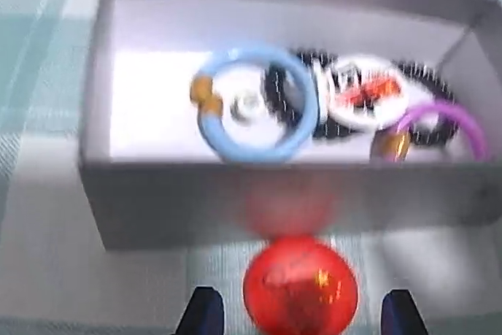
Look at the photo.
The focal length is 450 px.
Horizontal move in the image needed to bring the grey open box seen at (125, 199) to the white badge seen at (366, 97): right.
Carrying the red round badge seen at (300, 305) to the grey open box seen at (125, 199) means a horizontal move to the left in the frame.
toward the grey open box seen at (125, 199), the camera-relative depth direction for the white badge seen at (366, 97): closer
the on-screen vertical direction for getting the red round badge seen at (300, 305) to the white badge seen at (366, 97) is up
